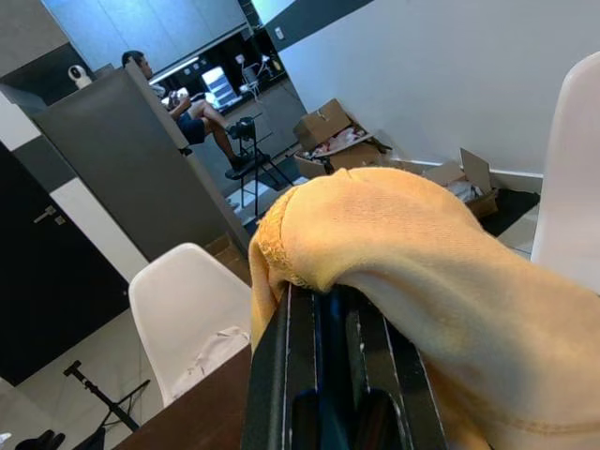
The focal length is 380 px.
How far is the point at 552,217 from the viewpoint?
0.868m

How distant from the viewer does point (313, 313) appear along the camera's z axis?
0.081m

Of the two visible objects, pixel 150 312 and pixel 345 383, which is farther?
pixel 150 312

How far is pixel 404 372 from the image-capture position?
6.8cm

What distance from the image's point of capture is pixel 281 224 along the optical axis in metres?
0.090

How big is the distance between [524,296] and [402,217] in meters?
0.030

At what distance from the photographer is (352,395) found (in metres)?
0.075

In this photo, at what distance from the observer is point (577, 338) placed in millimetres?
78

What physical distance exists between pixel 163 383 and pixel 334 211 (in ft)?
3.783

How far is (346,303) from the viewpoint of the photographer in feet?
0.280

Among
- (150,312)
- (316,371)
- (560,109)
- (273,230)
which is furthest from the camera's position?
(150,312)

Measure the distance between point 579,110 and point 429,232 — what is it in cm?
94.8

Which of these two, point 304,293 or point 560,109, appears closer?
point 304,293

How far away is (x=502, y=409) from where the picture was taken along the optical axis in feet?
0.260

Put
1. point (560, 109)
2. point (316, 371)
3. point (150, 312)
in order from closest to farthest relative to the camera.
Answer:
1. point (316, 371)
2. point (560, 109)
3. point (150, 312)

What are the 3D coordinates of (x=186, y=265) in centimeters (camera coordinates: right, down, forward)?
(-33.8, 12.3, 110.6)

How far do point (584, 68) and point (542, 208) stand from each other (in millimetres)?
305

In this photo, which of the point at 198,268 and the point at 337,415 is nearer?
the point at 337,415

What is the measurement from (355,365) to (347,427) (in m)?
0.013

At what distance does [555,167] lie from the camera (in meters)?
0.845

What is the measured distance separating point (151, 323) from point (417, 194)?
1.134 metres

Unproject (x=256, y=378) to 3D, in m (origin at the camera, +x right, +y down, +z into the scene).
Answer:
(-0.008, 0.029, 0.071)

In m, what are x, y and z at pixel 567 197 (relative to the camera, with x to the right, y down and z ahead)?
(0.601, -0.060, 0.849)
